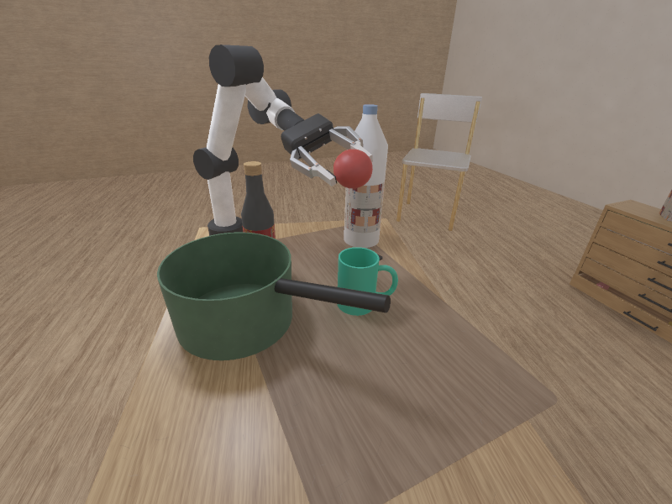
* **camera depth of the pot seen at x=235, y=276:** 66 cm
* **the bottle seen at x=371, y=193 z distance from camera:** 75 cm
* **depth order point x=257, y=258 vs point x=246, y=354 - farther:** point x=257, y=258
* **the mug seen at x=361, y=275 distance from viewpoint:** 56 cm
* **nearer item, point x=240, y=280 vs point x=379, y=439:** point x=379, y=439
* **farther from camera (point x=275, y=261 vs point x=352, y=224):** point x=352, y=224
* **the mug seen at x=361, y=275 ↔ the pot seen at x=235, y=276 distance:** 26 cm
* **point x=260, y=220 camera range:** 62 cm
